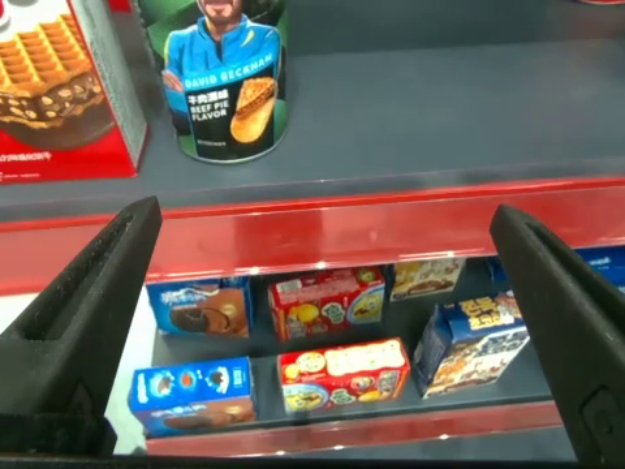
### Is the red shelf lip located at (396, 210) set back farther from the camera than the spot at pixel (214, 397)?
no

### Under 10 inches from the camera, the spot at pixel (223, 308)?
no

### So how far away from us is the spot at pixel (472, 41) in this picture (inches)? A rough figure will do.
around 13 inches

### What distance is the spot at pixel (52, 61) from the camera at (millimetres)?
around 177 millimetres

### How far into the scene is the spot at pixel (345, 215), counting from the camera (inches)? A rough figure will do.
around 9 inches

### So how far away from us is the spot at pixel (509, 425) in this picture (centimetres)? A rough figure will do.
around 55 centimetres

